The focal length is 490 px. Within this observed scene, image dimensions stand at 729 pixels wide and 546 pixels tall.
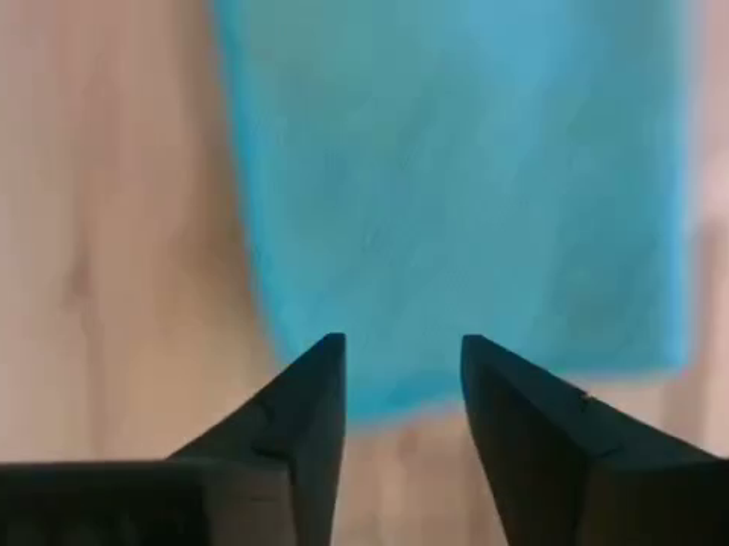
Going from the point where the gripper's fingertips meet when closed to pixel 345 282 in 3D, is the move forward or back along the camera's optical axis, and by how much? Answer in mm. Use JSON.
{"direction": "forward", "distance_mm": 52}

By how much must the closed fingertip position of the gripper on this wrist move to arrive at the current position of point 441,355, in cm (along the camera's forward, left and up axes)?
(6.2, -1.5, -1.0)

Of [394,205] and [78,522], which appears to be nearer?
[78,522]

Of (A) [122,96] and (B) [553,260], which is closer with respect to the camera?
(A) [122,96]

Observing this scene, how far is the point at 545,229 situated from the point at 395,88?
0.227 feet

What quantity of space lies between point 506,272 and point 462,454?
68 mm

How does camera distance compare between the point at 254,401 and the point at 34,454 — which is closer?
the point at 254,401

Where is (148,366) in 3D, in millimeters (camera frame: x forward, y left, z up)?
(156, 68, -29)

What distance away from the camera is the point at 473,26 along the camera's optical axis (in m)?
0.15

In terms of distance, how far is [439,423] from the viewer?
175 mm

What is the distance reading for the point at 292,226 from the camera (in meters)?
0.15

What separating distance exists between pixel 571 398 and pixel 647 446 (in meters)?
0.01

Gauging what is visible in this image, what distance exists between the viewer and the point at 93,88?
14.0 cm

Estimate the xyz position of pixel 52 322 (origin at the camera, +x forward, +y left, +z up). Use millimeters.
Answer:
(149, 94, -15)

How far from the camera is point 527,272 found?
0.557ft

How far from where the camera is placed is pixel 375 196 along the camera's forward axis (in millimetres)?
157

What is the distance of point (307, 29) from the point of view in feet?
0.48

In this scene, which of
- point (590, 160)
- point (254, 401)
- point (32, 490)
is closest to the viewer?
point (32, 490)

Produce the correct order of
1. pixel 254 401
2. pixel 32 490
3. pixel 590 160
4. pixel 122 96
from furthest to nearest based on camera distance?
1. pixel 590 160
2. pixel 122 96
3. pixel 254 401
4. pixel 32 490

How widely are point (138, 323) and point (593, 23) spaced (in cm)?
17.3

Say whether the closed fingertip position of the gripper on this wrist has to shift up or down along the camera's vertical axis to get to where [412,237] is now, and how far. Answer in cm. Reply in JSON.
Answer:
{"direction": "up", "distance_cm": 3.0}

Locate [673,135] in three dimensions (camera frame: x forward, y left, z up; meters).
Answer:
(0.170, -0.108, 0.048)

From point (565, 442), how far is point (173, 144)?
131mm

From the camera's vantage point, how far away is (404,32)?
150 millimetres

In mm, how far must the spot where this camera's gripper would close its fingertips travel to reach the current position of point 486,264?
69

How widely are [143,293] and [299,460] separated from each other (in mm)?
110

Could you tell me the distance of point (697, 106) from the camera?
0.17m
